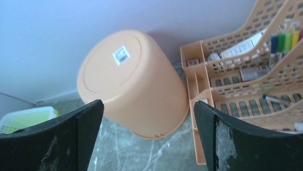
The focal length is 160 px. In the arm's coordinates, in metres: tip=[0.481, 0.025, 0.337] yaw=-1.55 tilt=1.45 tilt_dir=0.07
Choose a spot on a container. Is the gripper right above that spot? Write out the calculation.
Container: at (148, 103)
Spot straight below the gripper: (202, 153)
Gap right in the image ≈ -0.067 m
Gap up in the image ≈ 0.072 m
Image right, in the arm's axes = (cos(yaw), sin(yaw)) = (cos(-1.55), sin(-1.55)) = (0.021, -1.000)
Image up, in the arm's axes = (-sin(yaw), cos(yaw)) = (1.000, 0.021)
Move = gap right × image right + gap up × image up = -0.067 × (0.021, -1.000) + 0.072 × (1.000, 0.021) = (0.071, 0.069) m
New position = tip + move = (0.481, 0.025) + (0.071, 0.069) = (0.552, 0.094) m
Distance to move = √(0.071² + 0.069²) = 0.099 m
Lined up (within 0.02 m)? 0.099 ≥ 0.02, so no
